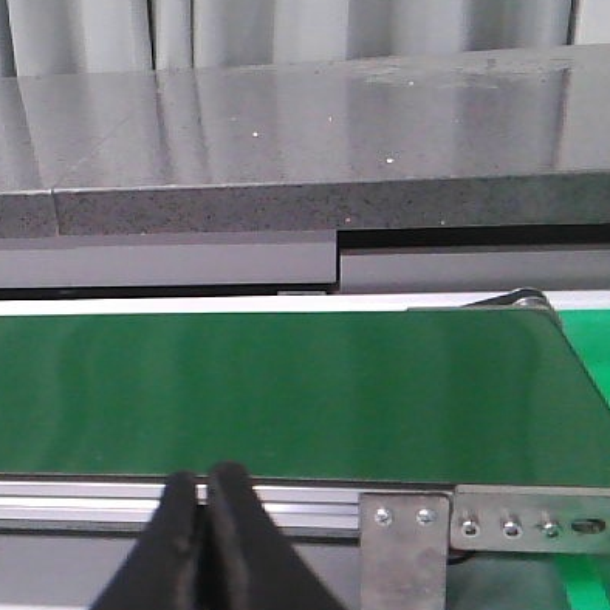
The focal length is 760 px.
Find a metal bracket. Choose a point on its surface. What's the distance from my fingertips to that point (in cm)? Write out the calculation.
Where the fingertips would meet: pixel (213, 526), depth: about 11.7 cm
Metal bracket: pixel (404, 561), depth: about 28.6 cm
Forward = object depth - fingertip depth = 28.6 - 11.7 = 16.9 cm
Right of the fingertips: about 7.3 cm
Down from the fingertips: about 5.9 cm
Distance = sqrt(forward^2 + right^2 + down^2) = sqrt(16.9^2 + 7.3^2 + 5.9^2) = 19.3 cm
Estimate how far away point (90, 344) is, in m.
0.396
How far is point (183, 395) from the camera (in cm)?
34.6
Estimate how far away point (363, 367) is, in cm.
35.3
